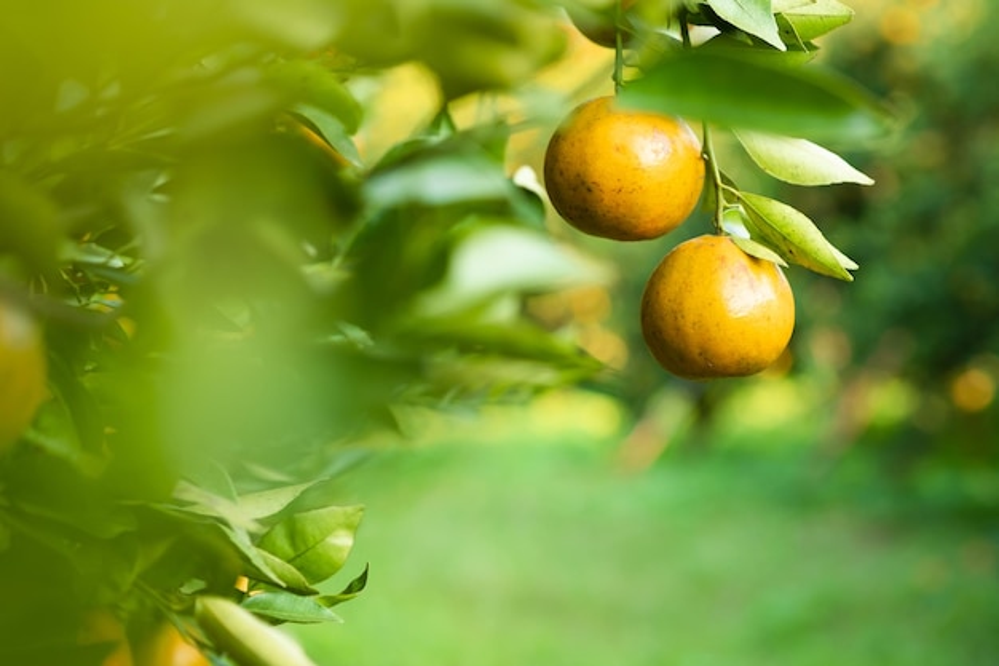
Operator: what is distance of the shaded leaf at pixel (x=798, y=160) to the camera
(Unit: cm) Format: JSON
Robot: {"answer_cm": 86.5}
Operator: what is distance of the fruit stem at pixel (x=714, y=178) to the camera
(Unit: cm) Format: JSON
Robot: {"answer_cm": 88.1}
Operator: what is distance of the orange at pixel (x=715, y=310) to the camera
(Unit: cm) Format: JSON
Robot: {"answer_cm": 86.3}
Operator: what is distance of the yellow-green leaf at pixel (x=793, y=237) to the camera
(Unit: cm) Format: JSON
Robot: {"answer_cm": 84.4}
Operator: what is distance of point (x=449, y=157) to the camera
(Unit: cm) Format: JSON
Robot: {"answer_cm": 58.0}
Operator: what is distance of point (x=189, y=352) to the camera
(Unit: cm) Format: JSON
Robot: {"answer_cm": 55.2}
